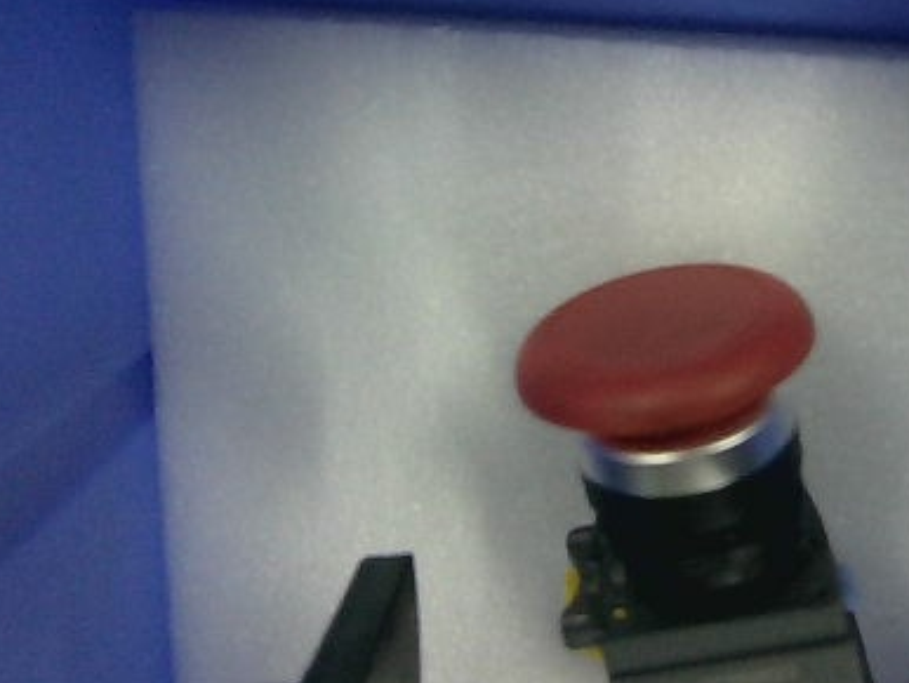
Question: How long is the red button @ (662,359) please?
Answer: 1.7in.

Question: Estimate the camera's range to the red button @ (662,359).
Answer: 5.8in.

